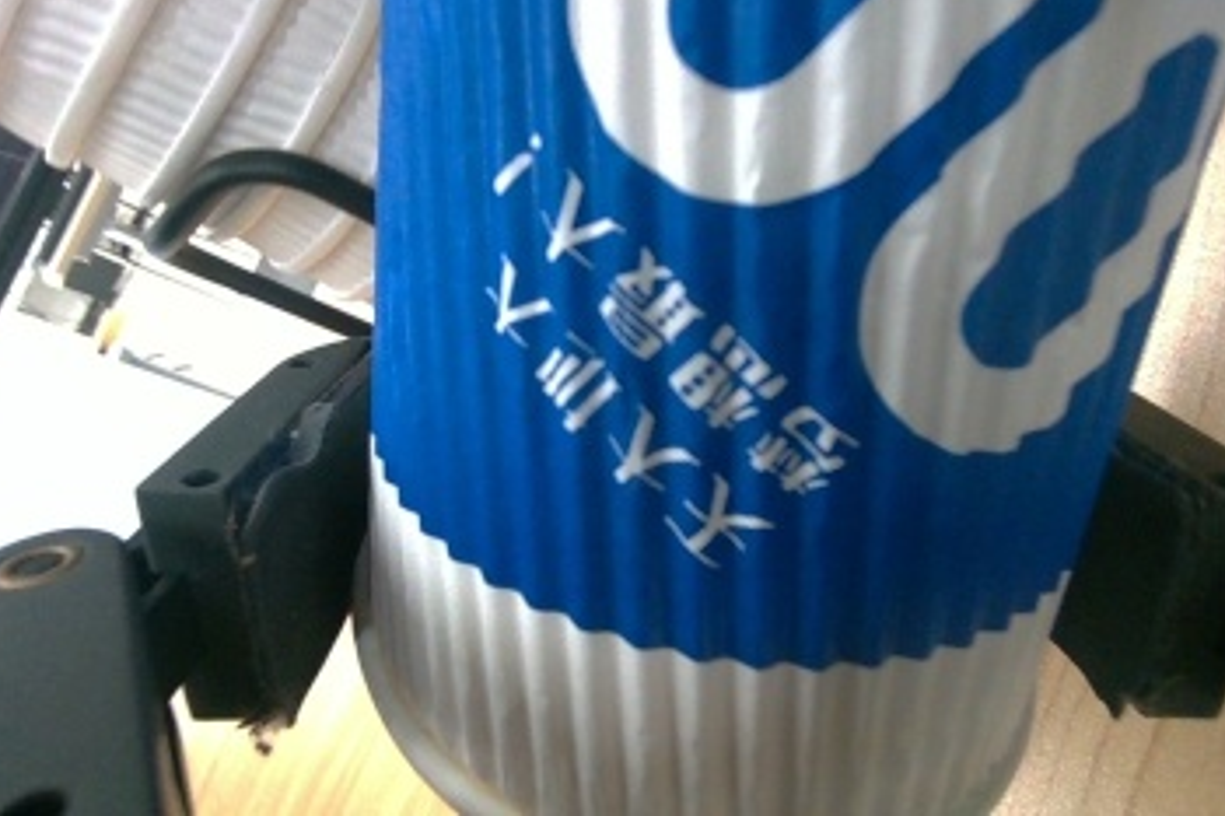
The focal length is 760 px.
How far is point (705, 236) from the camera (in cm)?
4.8
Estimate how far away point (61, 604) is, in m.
0.06
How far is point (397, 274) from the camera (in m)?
0.06
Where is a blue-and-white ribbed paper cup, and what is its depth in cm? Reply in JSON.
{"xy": [782, 208], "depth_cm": 4.7}
